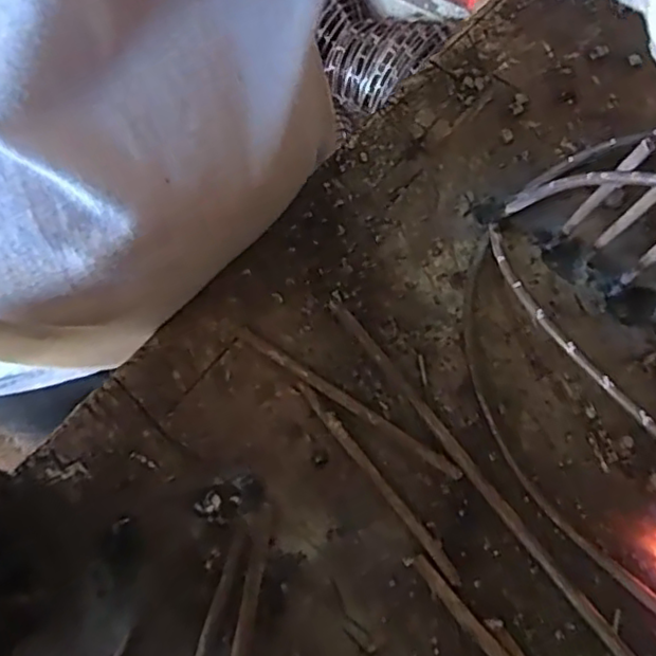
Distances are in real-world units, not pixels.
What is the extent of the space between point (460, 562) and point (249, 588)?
3.42 inches

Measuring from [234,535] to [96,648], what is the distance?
0.063 metres

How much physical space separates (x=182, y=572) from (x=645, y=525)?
7.67 inches

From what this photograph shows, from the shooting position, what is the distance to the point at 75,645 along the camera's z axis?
27.6 cm

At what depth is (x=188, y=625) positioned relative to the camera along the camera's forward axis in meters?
0.278

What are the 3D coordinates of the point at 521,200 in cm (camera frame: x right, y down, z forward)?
(9.4, -6.3, 32.4)

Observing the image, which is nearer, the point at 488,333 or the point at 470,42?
the point at 488,333

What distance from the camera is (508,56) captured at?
38.8 centimetres

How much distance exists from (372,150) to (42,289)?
184 mm

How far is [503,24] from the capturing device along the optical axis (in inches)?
15.61

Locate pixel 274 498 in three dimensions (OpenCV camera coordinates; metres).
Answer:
(-0.023, 0.070, 0.300)

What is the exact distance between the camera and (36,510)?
292 millimetres

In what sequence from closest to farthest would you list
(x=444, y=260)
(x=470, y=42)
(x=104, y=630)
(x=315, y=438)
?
1. (x=104, y=630)
2. (x=315, y=438)
3. (x=444, y=260)
4. (x=470, y=42)

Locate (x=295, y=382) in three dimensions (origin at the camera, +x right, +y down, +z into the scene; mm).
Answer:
(-15, 23, 317)

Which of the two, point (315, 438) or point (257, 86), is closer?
point (257, 86)

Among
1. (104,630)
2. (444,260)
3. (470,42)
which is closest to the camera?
(104,630)

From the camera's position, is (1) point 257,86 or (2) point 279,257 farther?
(2) point 279,257

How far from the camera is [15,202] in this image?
0.239 metres

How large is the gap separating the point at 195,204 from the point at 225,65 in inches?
2.22

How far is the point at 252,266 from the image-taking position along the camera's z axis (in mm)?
334

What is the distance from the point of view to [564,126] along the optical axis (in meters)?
0.372

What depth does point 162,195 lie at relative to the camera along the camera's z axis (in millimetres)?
260

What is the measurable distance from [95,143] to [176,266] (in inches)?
2.76
